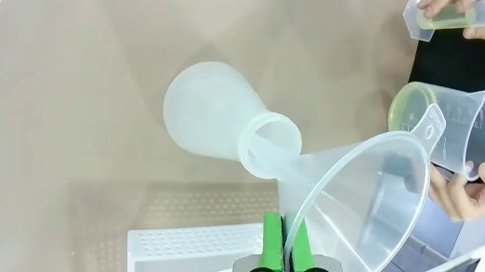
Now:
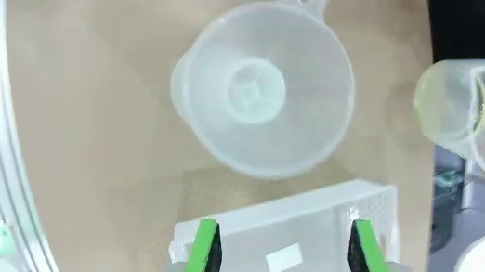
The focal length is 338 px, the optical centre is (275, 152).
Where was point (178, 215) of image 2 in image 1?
[133, 222]
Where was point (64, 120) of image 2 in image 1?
[41, 96]
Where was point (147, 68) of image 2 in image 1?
[145, 68]
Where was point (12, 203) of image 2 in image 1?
out of view
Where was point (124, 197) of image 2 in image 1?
[83, 193]
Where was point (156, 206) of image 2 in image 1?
[114, 209]
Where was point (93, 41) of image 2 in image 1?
[98, 20]
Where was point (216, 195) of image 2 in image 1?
[174, 210]
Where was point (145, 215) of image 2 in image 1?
[100, 216]
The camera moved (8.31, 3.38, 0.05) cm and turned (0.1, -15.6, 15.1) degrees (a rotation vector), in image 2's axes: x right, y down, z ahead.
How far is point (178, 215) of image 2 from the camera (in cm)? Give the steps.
In image 1: (133, 222)
Lens distortion: too large to triangulate
Depth ≈ 40.2 cm
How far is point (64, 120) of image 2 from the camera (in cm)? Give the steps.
In image 1: (41, 96)
Lens distortion: too large to triangulate
Depth ≈ 33.4 cm
